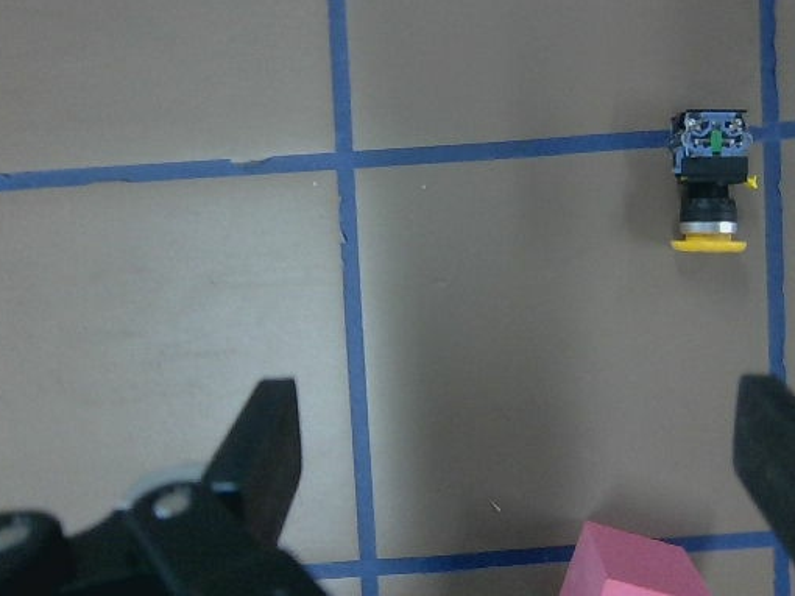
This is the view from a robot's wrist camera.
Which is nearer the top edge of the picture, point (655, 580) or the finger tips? The finger tips are closer to the top edge than point (655, 580).
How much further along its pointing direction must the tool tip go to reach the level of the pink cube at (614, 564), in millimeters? Something like 185 millimeters.
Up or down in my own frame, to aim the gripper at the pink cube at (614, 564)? It's down.
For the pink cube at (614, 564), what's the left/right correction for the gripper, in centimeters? Just about 6.3 centimeters right.
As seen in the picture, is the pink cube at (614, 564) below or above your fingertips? The pink cube at (614, 564) appears below the fingertips in the picture.
